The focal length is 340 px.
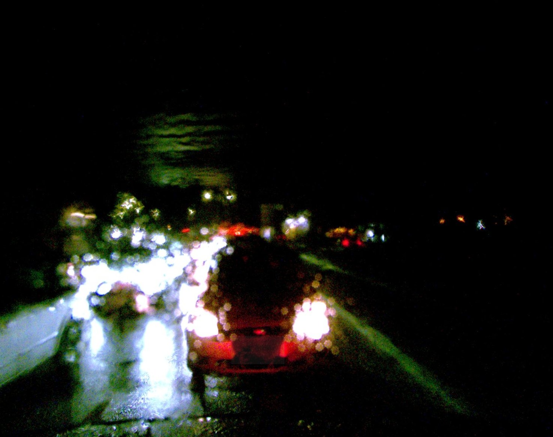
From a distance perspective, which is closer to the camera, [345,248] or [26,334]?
[26,334]

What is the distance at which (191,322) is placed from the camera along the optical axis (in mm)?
3745

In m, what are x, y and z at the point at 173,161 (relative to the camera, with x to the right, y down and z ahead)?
(-4.59, -2.56, 15.17)

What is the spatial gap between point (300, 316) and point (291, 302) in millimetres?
420

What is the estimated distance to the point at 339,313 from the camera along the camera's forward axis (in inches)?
264

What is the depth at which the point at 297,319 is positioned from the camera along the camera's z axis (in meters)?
3.63

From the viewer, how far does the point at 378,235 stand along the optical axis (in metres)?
61.2

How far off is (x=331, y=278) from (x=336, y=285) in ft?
5.76

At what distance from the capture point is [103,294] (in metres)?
7.77

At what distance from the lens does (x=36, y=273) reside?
4.01m

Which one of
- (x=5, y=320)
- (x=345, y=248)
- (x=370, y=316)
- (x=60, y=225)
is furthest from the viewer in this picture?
(x=345, y=248)

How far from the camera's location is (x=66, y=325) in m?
4.05

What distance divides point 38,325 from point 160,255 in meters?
6.14

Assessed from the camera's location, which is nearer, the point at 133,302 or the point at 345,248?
the point at 133,302

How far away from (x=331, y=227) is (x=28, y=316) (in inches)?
2798

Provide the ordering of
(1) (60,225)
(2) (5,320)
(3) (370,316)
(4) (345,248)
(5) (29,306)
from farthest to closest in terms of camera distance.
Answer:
1. (4) (345,248)
2. (1) (60,225)
3. (3) (370,316)
4. (5) (29,306)
5. (2) (5,320)

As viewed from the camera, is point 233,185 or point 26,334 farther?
point 233,185

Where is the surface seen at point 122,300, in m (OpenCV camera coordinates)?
(-3.68, 1.93, 7.87)

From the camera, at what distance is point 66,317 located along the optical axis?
4023 mm

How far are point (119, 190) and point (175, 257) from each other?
14728mm

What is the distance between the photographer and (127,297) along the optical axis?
309 inches

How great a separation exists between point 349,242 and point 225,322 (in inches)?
1114

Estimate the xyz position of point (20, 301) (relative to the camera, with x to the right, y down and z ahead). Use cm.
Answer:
(-305, 98, 388)
